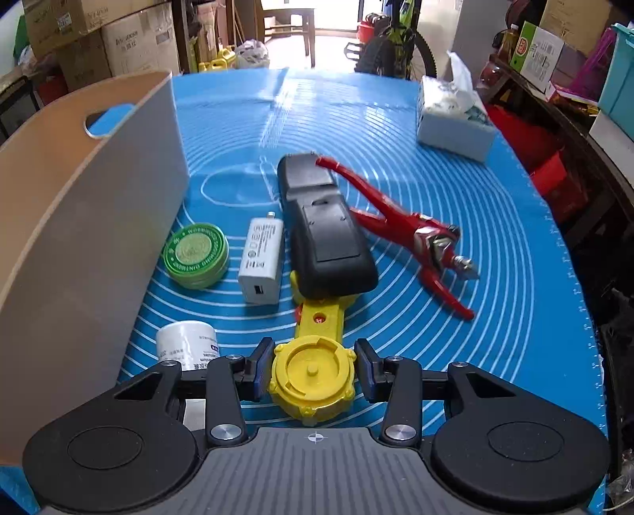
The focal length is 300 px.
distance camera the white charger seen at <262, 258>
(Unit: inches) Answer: Roughly 7 in.
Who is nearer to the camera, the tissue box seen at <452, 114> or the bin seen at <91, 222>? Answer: The bin.
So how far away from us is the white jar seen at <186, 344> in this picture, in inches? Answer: Roughly 6 in.
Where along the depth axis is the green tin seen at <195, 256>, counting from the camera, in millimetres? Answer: Roughly 196 mm.
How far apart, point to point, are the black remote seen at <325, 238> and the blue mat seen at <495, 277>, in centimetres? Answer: Roughly 15 cm.
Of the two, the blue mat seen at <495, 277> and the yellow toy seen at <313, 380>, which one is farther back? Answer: The blue mat.
